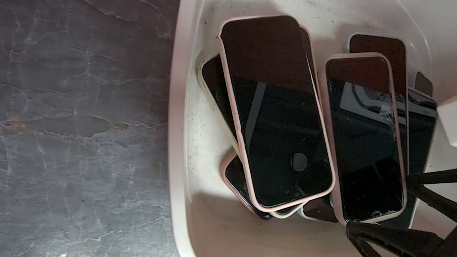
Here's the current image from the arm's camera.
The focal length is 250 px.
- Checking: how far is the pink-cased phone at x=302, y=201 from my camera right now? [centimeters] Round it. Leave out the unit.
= 21
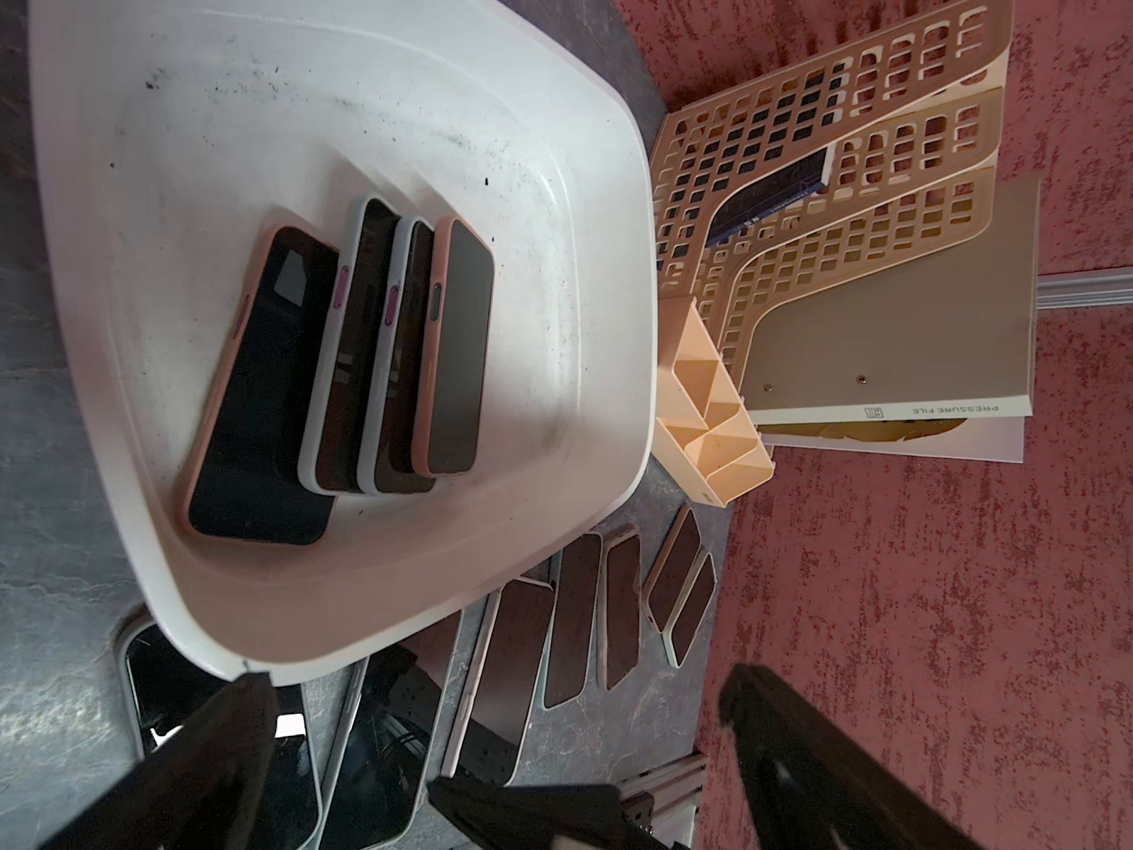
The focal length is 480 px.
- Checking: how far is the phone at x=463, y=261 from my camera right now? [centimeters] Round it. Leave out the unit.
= 30
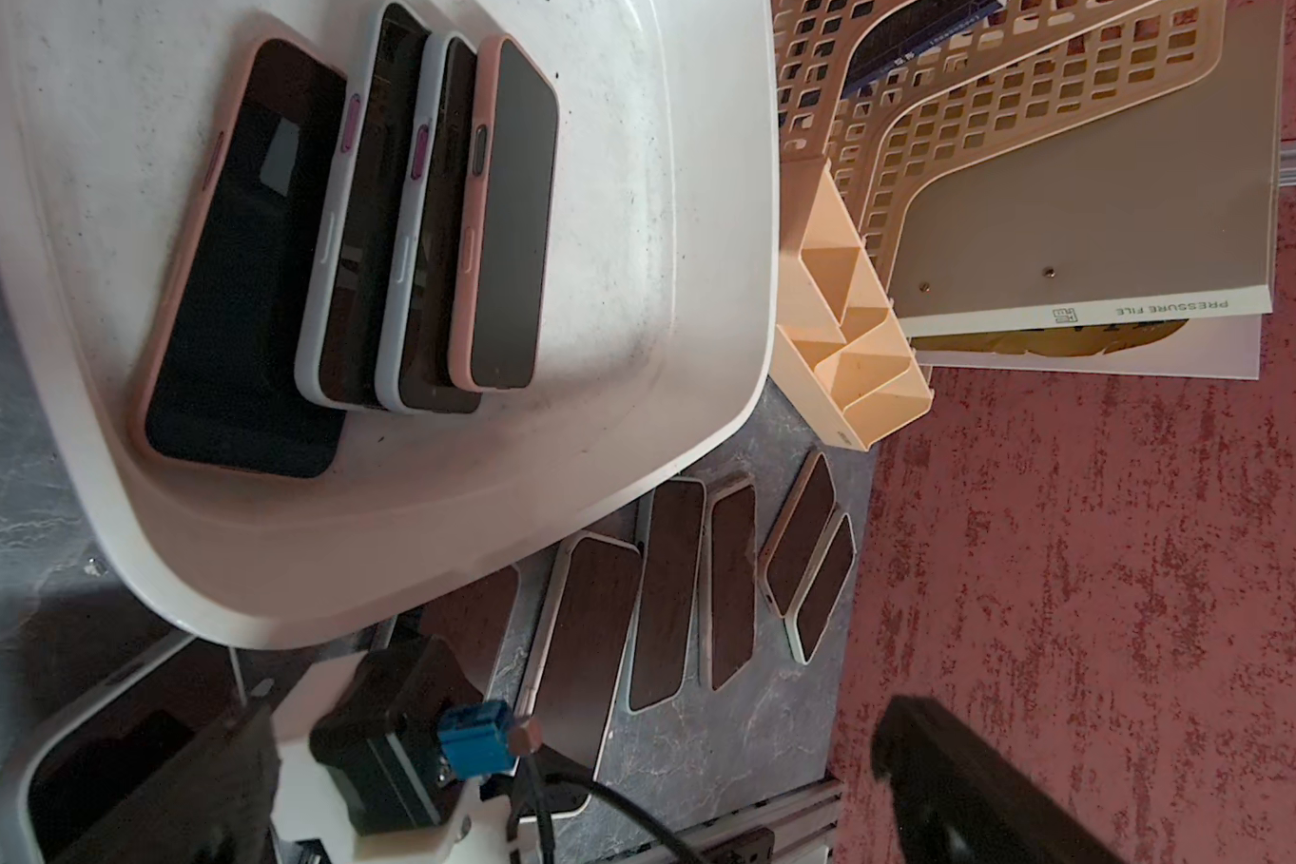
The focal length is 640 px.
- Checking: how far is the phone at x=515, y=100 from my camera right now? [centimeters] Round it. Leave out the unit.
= 29
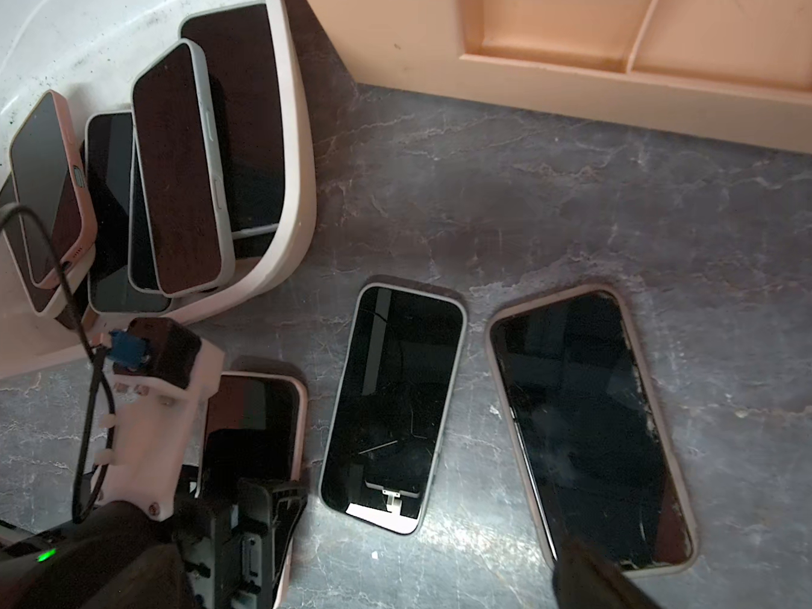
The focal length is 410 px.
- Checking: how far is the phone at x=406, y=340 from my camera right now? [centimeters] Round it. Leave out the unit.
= 27
